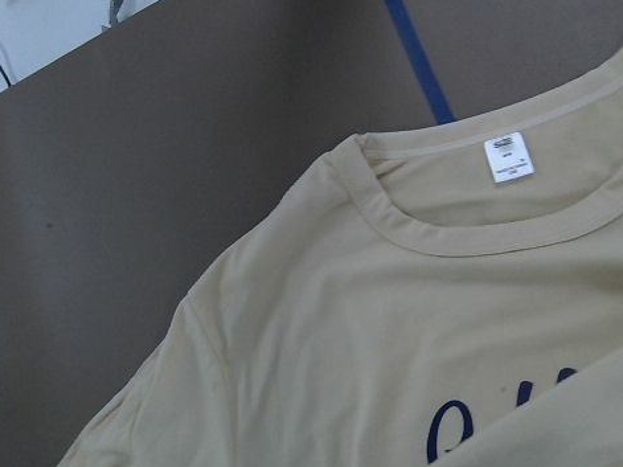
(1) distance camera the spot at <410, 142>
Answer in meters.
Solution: 0.355
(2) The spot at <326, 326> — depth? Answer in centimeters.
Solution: 35.9
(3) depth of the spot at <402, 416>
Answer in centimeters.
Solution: 33.5
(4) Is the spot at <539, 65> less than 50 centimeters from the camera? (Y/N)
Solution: Y
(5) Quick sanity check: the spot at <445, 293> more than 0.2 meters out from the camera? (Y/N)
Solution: Y
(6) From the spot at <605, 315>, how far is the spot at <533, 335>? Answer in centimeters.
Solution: 3.6
